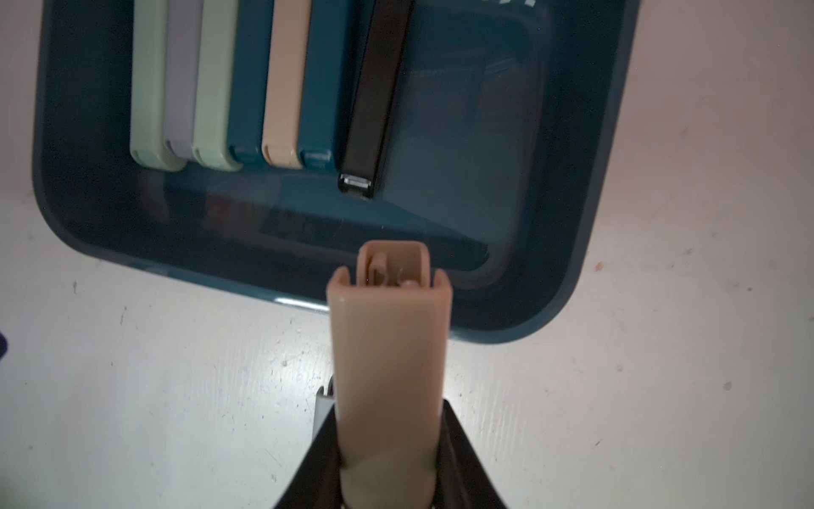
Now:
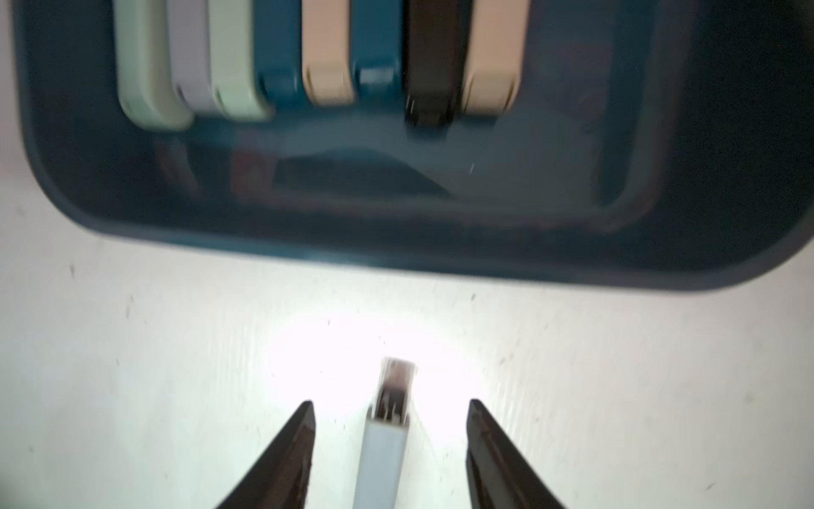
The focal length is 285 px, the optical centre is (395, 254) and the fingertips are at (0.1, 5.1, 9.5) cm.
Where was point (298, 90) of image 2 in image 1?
[259, 156]
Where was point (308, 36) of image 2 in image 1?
[267, 125]
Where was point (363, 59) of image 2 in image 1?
[306, 149]
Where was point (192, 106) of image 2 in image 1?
[178, 159]
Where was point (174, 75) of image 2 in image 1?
[165, 134]
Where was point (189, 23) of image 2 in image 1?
[178, 99]
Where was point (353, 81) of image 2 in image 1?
[299, 158]
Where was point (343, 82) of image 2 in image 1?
[291, 155]
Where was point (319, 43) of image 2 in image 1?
[275, 132]
